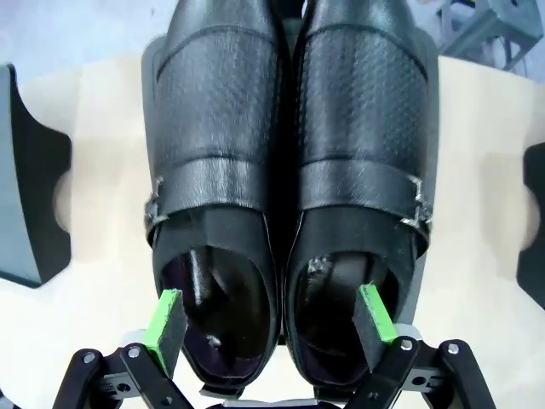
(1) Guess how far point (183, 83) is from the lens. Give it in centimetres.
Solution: Somewhere near 14.8 centimetres.
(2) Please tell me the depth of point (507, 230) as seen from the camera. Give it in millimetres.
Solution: Looks like 288 millimetres.
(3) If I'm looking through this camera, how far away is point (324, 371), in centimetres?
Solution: It's roughly 15.2 centimetres from the lens.
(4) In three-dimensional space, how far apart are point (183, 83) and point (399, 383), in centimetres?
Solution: Straight line: 16.2 centimetres.
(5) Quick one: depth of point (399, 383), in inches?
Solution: Roughly 3.0 inches.
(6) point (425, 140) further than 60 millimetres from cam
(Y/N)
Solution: Y
